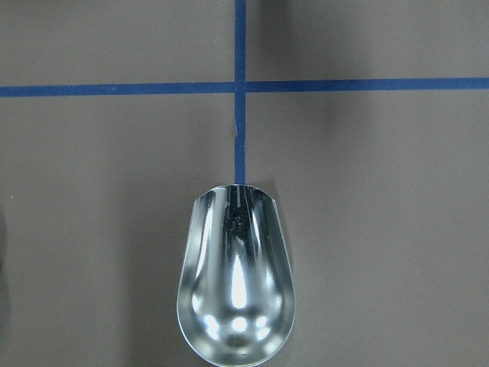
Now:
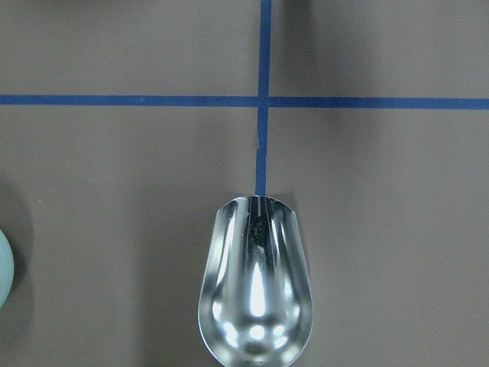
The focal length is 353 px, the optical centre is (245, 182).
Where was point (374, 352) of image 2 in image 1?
[360, 341]
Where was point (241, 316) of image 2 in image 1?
[222, 308]
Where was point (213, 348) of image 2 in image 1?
[193, 342]
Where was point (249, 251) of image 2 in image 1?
[229, 242]
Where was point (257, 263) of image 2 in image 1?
[237, 254]
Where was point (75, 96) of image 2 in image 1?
[44, 87]
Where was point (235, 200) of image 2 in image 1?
[213, 190]
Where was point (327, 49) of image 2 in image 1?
[305, 30]
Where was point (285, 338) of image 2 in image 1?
[268, 329]
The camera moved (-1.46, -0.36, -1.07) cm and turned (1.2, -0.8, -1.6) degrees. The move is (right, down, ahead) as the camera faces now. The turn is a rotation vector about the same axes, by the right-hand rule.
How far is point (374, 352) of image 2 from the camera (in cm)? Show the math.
Match in image 1: (360, 341)
Lens distortion: small
Without the rotation = (360, 341) rotated by (-1.2, 0.8, 1.6) degrees = (362, 354)
Shift in x = 362 - 374 = -12 px
Pixels from centre = 362 - 245 = 117 px
Depth = (focal length * move right - pixels from centre * move ahead) / shift = (353 * (-1.46) - 117 * (-1.07)) / (-12) = (-515.38 - (-125.19)) / (-12) = -390.19 / (-12) = 32.5 cm
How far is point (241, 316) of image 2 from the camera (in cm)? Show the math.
Match in image 1: (222, 308)
Lens distortion: small
Without the rotation = (222, 308) rotated by (-1.2, 0.8, 1.6) degrees = (223, 316)
Shift in x = 223 - 241 = -18 px
Pixels from centre = 223 - 245 = -22 px
Depth = (focal length * move right - pixels from centre * move ahead) / shift = (353 * (-1.46) - (-22) * (-1.07)) / (-18) = (-515.38 - 23.54) / (-18) = -538.92 / (-18) = 29.9 cm
